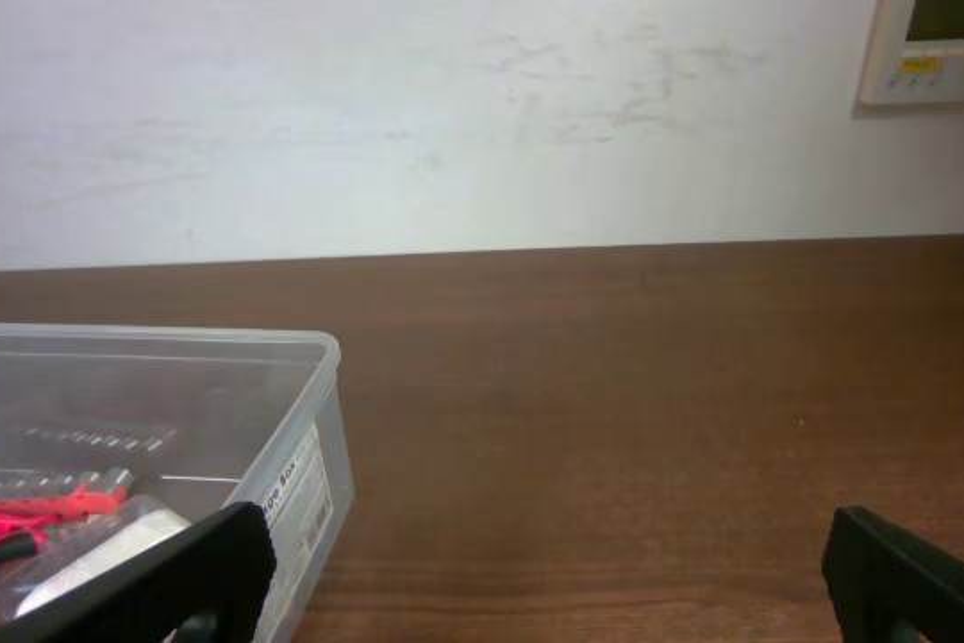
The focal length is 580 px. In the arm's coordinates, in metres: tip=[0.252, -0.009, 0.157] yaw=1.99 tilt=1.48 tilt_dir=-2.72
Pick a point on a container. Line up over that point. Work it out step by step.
Container: at (200, 408)
Where the gripper would land: below the picture
Gap right in the picture ~ -0.190 m
Gap up in the picture ~ 0.179 m
Picture right, in the arm's axes = (cos(yaw), sin(yaw)) = (cos(1.99), sin(1.99)) = (-0.407, 0.913)
Picture up, in the arm's axes = (-sin(yaw), cos(yaw)) = (-0.913, -0.407)
Move = gap right * picture right + gap up * picture up = -0.190 * (-0.407, 0.913) + 0.179 * (-0.913, -0.407) = (-0.086, -0.246) m
New position = tip + move = (0.252, -0.009) + (-0.086, -0.246) = (0.166, -0.255) m
Length of the move = sqrt((-0.086)**2 + (-0.246)**2) = 0.261 m
Lined up already (within 0.02 m)? 0.261 >= 0.02, so no
